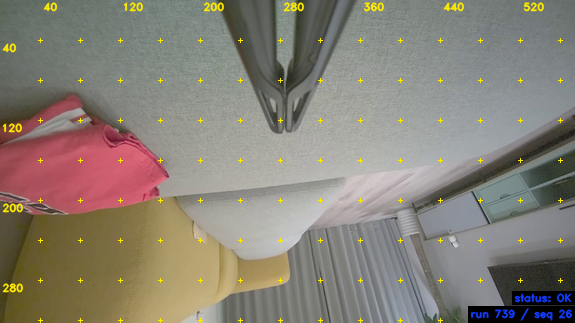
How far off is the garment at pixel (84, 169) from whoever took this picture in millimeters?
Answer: 240 mm
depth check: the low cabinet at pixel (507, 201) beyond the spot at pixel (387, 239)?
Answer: no
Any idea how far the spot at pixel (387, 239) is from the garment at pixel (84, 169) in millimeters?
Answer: 4382 mm
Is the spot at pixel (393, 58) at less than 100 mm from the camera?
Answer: no
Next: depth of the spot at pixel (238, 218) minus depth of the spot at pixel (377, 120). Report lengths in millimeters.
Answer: 479 mm
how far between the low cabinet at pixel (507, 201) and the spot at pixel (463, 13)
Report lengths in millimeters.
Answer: 2386 mm
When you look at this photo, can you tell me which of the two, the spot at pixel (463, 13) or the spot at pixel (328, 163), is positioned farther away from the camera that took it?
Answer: the spot at pixel (328, 163)
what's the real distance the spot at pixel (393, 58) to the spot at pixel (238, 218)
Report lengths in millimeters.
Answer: 698 mm
